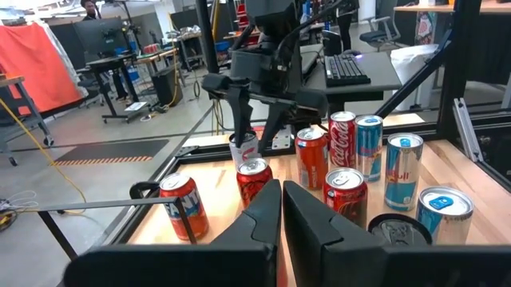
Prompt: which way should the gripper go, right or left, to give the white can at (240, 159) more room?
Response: right

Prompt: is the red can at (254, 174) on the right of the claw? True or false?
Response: false

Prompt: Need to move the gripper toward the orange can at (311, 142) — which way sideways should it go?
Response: right

